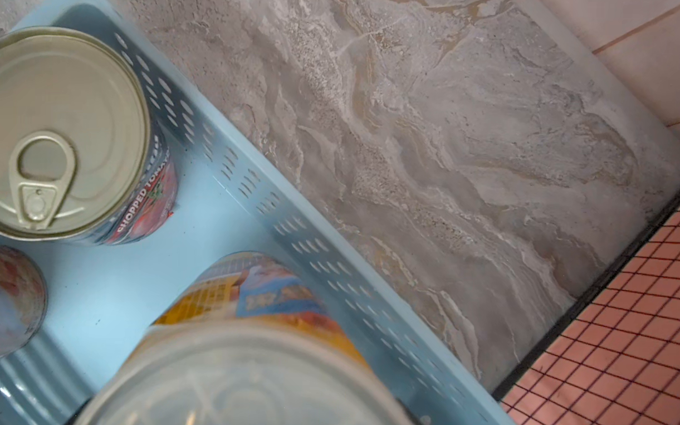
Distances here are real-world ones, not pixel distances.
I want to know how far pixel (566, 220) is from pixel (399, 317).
Approximately 187 mm.

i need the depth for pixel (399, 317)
Depth: 183 mm.

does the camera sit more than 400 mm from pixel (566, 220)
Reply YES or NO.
NO

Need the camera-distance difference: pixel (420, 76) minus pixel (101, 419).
It's 237 mm farther away.

